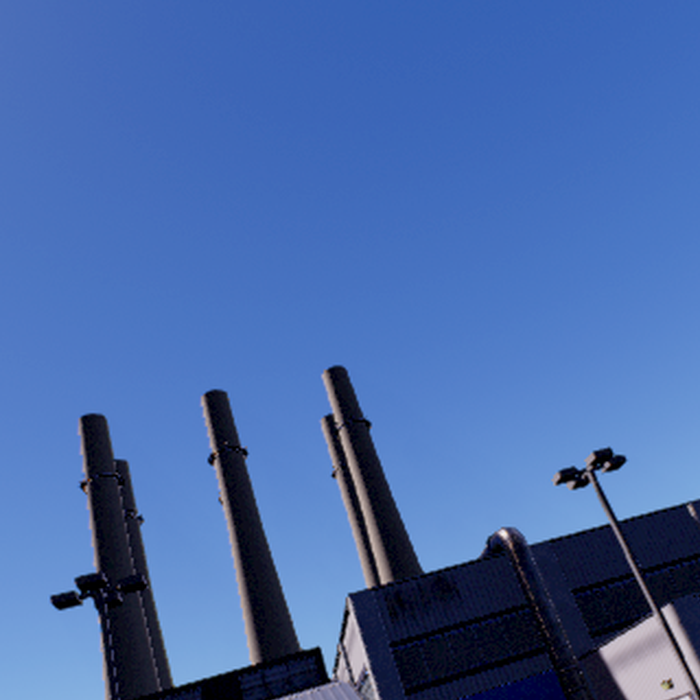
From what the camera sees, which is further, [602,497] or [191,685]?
[191,685]

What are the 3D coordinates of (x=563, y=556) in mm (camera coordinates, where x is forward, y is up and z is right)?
(28567, -9133, 9169)

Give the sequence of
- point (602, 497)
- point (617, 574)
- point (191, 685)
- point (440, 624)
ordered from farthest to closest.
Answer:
point (191, 685)
point (617, 574)
point (440, 624)
point (602, 497)

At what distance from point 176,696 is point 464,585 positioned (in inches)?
667

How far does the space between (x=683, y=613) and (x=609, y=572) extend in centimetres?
935

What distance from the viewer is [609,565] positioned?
28442mm

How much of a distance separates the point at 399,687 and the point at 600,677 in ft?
25.2

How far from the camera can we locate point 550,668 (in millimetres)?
25411

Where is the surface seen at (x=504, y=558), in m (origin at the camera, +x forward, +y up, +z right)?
(28.37, -9.14, 6.56)

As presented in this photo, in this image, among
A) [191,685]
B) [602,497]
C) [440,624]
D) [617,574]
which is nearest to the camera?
[602,497]

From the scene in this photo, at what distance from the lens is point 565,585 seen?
27581 mm

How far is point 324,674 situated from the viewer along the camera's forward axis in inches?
1357

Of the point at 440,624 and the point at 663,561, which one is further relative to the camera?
the point at 663,561

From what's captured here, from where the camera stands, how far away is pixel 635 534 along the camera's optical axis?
29382 mm

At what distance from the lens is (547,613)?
25.8m

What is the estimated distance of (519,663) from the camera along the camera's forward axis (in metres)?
25.7

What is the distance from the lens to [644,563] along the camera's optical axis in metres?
28.6

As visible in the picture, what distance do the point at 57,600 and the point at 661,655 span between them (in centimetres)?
1814

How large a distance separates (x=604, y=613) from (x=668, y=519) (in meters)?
5.63

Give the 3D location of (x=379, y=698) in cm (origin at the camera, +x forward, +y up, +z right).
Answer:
(2449, -1336, 110)

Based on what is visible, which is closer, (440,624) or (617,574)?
(440,624)

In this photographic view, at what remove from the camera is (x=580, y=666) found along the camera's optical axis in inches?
1006

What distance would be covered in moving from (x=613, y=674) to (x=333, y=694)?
41.9 feet
